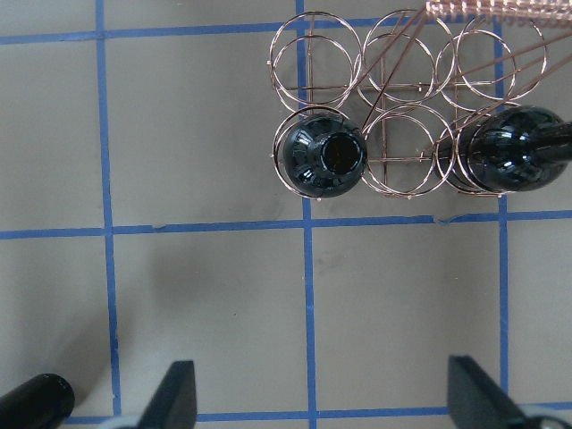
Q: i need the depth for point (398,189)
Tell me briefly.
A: Approximately 50.4 cm.
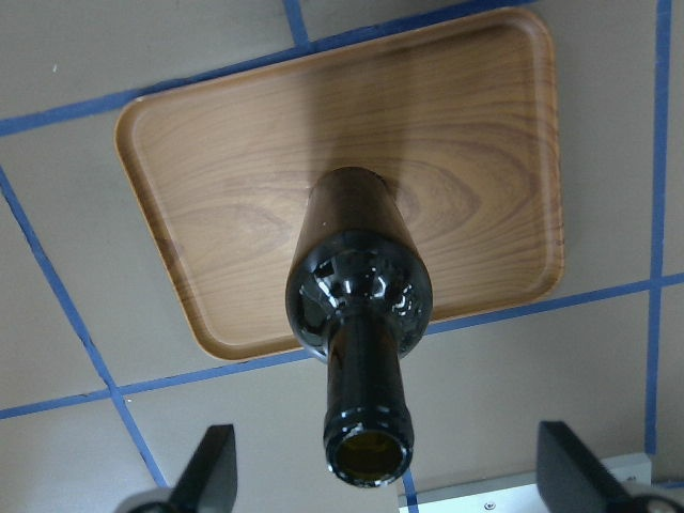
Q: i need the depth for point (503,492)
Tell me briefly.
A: Approximately 49.1 cm.
